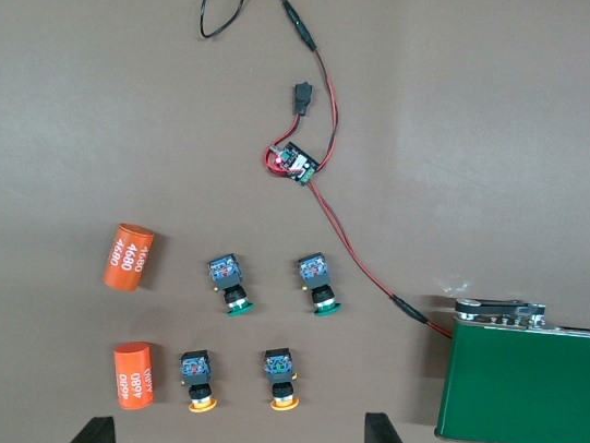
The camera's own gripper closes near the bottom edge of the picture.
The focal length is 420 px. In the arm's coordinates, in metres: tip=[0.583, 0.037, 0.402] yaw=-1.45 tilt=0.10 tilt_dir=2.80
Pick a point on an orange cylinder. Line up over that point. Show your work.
Orange cylinder: pixel (131, 246)
Going straight down, the gripper lands at: (275, 256)
Offset right in the picture ≈ -0.180 m
Offset up in the picture ≈ 0.023 m
Picture right, in the arm's axes = (cos(yaw), sin(yaw)) = (cos(-1.45), sin(-1.45)) = (0.121, -0.993)
Picture up, in the arm's axes = (-sin(yaw), cos(yaw)) = (0.993, 0.121)
Move = offset right · picture right + offset up · picture up = -0.180 · (0.121, -0.993) + 0.023 · (0.993, 0.121) = (0.001, 0.182) m
Target = tip + move = (0.583, 0.037) + (0.001, 0.182) = (0.584, 0.219) m
Distance to move = √(0.001² + 0.182²) = 0.182 m
Lined up to begin with (within 0.02 m)? 0.182 ≥ 0.02, so no
